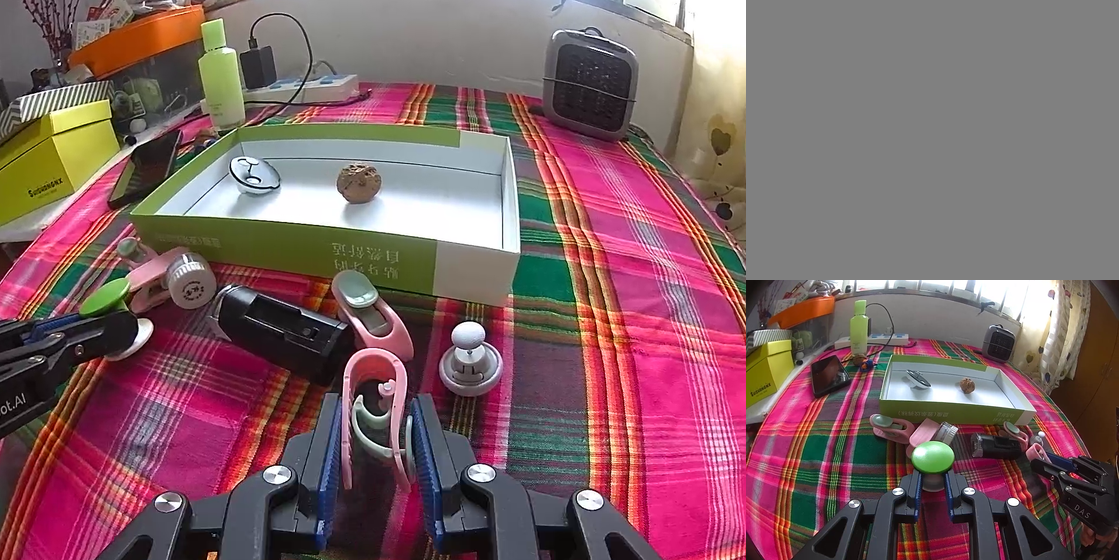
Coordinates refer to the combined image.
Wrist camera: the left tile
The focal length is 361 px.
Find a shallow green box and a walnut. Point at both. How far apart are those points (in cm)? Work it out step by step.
Shallow green box: pixel (283, 248), depth ≈ 18.3 cm
Walnut: pixel (357, 183), depth ≈ 22.5 cm
Difference across the image ≈ 6.3 cm
Depth difference = 22.5 - 18.3 = 4.2 cm
Distance = √(difference across the image² + depth difference²) = √(6.3² + 4.2²) = 7.6 cm
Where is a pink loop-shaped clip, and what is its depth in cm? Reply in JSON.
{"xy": [376, 409], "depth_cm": 11.6}
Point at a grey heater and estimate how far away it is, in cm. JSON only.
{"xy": [591, 84], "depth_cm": 29.9}
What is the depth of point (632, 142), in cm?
35.7
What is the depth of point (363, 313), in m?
0.154
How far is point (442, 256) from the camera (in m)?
0.160
